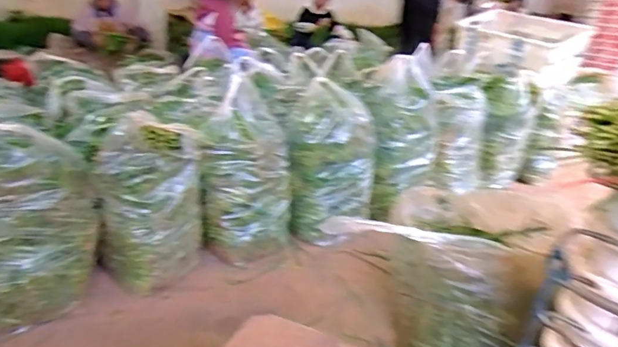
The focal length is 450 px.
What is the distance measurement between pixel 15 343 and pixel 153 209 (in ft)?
1.529

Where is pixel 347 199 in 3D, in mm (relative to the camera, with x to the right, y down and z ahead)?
(136, 93, 1599)

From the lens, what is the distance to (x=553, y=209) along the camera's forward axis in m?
1.200

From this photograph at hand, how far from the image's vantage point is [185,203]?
1.295m

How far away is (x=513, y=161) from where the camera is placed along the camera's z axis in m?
2.151

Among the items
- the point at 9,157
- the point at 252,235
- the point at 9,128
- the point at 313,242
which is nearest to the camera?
the point at 9,157

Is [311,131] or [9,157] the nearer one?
[9,157]

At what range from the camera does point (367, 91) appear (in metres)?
1.827

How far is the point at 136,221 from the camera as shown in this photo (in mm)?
1231

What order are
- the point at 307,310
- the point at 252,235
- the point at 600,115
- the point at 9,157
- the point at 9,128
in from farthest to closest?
the point at 252,235 > the point at 307,310 > the point at 9,128 > the point at 9,157 > the point at 600,115

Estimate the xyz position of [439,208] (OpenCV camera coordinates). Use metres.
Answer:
(0.350, 0.093, 1.232)

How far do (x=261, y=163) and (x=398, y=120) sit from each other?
0.575 m

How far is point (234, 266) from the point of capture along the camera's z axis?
4.777 ft

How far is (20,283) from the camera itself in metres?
1.059

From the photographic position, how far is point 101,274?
52.12 inches

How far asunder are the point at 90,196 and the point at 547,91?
1965 mm

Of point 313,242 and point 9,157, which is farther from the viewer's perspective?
point 313,242

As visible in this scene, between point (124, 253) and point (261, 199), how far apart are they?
0.448 meters

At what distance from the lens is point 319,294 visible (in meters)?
1.376

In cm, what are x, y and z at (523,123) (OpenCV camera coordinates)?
(92.8, -21.6, 201.5)

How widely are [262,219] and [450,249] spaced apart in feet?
2.098

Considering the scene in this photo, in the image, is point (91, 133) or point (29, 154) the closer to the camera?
point (29, 154)

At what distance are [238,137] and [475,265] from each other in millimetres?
750
